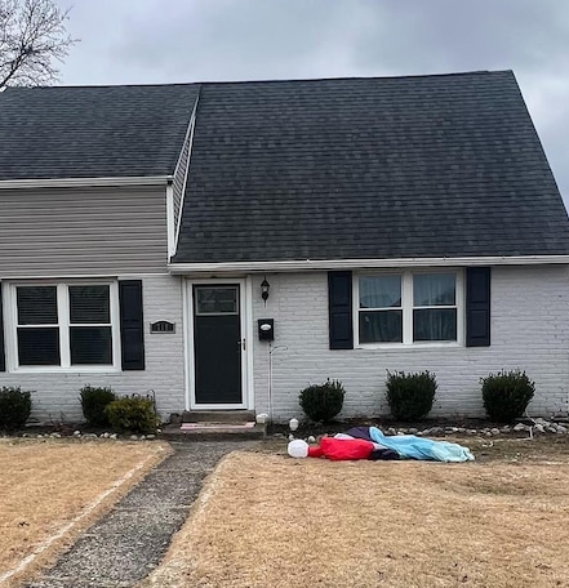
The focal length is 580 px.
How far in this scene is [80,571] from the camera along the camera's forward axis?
12.3ft

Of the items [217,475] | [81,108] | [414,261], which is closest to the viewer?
[217,475]

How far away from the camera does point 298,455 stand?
289 inches

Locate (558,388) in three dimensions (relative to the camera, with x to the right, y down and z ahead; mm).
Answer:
(4661, 1624, 9906)

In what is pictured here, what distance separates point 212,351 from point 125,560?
6179 millimetres

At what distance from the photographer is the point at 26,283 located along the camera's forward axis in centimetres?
1013

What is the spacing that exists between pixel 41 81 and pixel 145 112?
11645 millimetres

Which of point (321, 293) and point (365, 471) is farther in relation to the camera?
point (321, 293)

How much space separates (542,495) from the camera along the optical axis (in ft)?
17.7

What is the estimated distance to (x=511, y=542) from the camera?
402 cm

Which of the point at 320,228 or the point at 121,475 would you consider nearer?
the point at 121,475

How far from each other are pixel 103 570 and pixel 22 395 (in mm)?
6655

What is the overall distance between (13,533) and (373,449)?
4.40 metres

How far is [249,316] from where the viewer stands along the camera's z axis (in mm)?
9974

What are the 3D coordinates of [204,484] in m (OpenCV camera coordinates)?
(-0.85, 2.02, 6.04)

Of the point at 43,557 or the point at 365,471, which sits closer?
the point at 43,557

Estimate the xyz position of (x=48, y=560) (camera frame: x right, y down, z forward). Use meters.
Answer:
(-1.63, 1.84, 3.90)

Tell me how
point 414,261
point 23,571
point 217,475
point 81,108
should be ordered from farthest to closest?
1. point 81,108
2. point 414,261
3. point 217,475
4. point 23,571

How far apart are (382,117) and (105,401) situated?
26.3 ft

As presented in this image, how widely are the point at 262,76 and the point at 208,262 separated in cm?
977

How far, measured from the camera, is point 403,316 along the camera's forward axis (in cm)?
1012

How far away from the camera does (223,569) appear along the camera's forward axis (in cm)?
352

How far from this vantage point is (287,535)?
4146 mm
